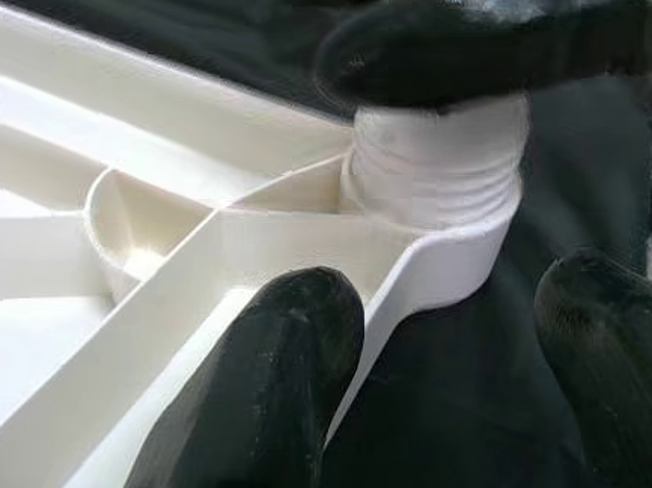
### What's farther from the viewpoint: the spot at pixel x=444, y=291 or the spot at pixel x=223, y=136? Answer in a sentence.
Of the spot at pixel x=444, y=291 and the spot at pixel x=223, y=136, the one with the larger depth is the spot at pixel x=223, y=136.

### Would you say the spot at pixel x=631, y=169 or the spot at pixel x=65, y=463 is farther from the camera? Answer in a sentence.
From the camera's viewpoint, the farther of the spot at pixel x=631, y=169 and the spot at pixel x=65, y=463 is the spot at pixel x=631, y=169.

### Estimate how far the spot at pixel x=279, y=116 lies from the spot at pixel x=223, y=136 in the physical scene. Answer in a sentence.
The vector from the spot at pixel x=223, y=136 to the spot at pixel x=279, y=116 has a length of 24 millimetres.

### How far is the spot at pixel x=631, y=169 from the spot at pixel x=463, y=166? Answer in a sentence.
The direct distance between the spot at pixel x=631, y=169 and the spot at pixel x=463, y=166 works out to 117 millimetres.

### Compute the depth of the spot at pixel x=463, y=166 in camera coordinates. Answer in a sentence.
Measured from the camera, the spot at pixel x=463, y=166 is 164 millimetres away.

